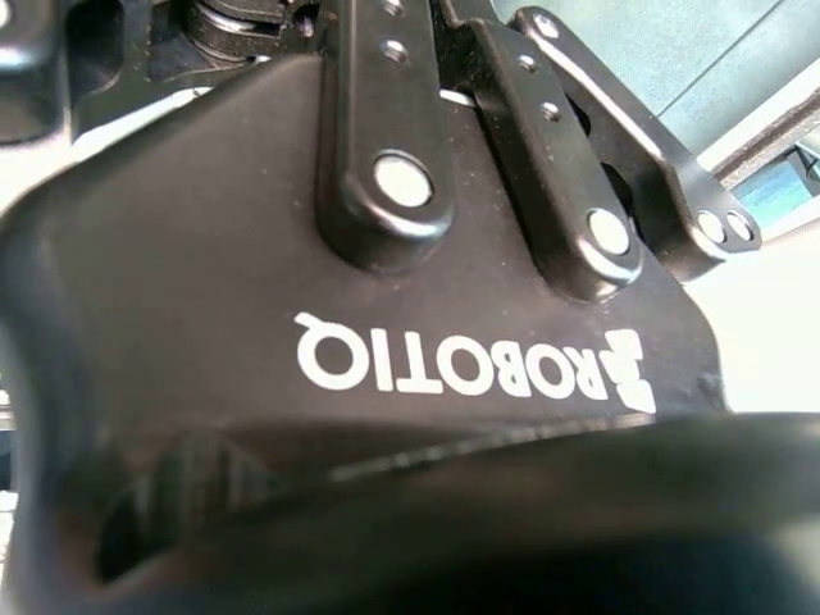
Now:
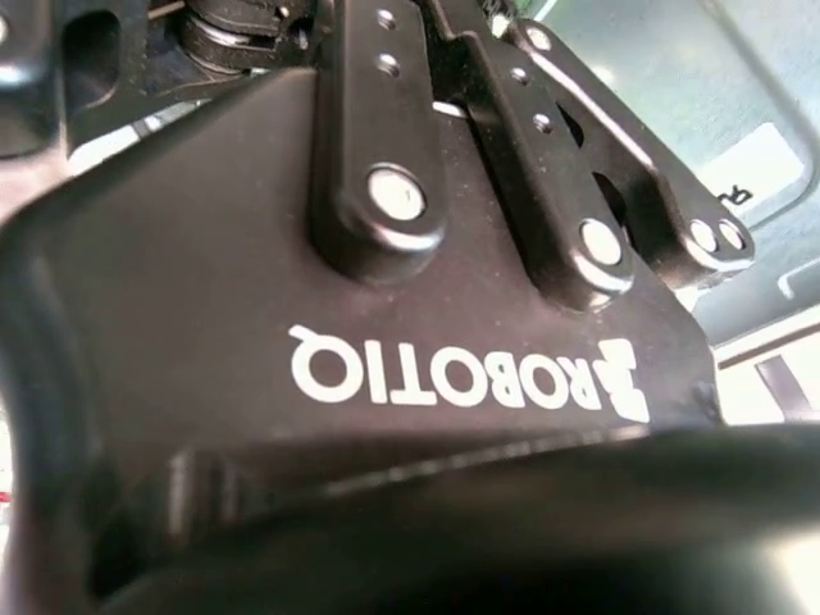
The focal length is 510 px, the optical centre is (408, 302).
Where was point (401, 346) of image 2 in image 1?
moved
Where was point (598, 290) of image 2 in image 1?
moved
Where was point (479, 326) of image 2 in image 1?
moved
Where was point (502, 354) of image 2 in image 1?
moved
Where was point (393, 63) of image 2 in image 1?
moved
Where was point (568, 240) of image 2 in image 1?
moved
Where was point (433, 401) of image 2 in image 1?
moved
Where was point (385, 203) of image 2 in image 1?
moved
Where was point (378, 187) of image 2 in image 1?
moved
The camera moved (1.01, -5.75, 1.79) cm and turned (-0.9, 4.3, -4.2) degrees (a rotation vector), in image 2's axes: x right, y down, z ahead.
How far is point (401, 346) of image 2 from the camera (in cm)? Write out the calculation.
In image 1: it moved, so can't triangulate
Depth ≈ 5.9 cm
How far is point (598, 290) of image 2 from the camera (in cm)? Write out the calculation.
In image 1: it moved, so can't triangulate
Depth ≈ 6.9 cm
